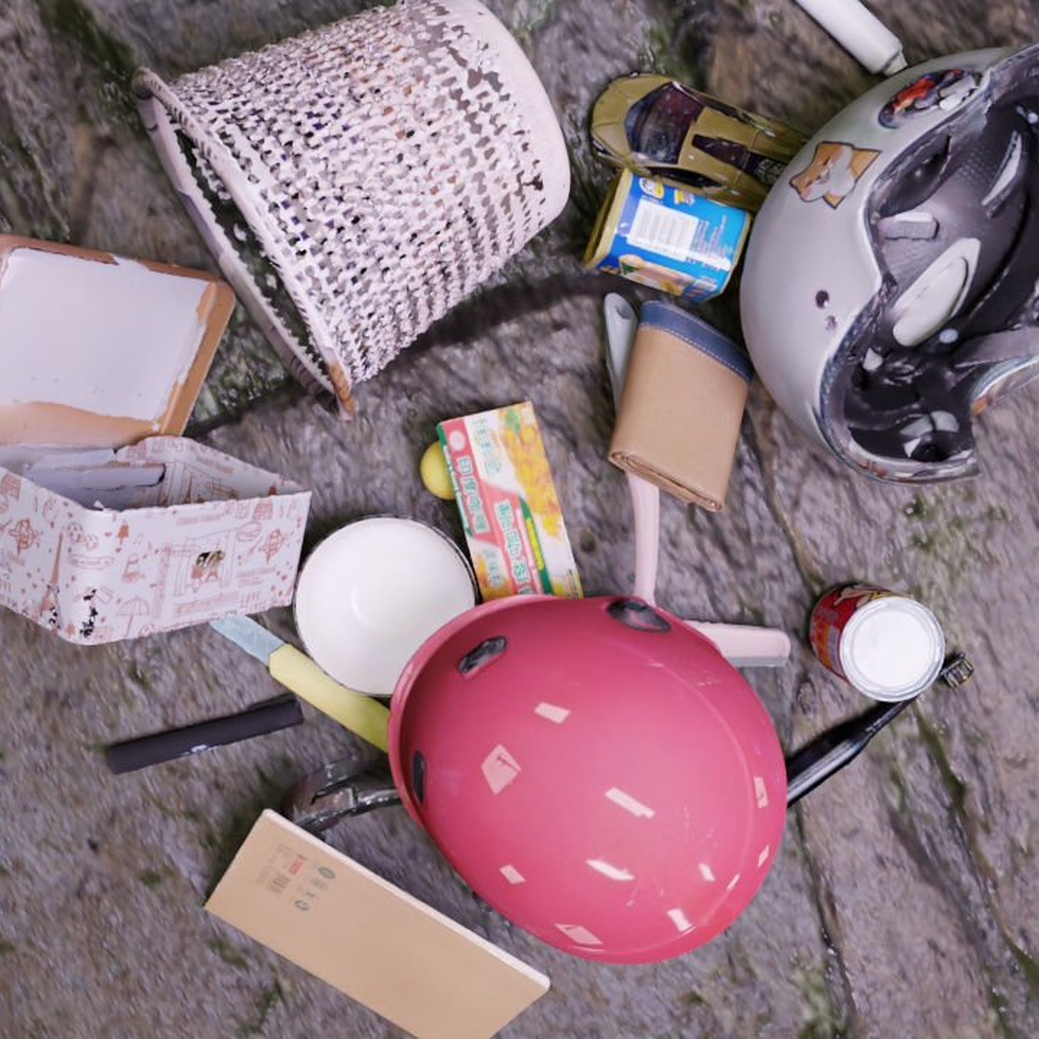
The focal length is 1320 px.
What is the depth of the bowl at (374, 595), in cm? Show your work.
Endpoints: (439, 530), (314, 662)
Physical size ≈ 11.8 cm
Size in the image = √((439 − 314)² + (662 − 530)²) = 182 px
Depth = focal length × physical size / size in the image = 1320 × 11.8 / 182 = 85.6 cm
